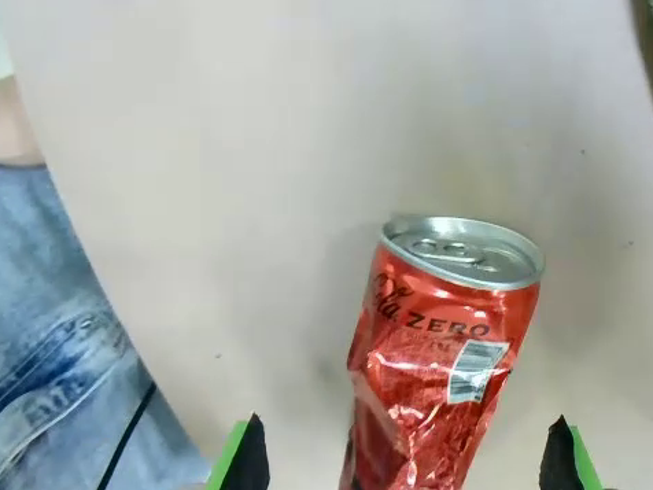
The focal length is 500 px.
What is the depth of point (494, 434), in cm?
20.9
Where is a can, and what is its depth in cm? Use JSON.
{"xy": [453, 286], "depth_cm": 12.8}
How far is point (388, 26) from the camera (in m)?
0.143
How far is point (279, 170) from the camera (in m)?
0.174
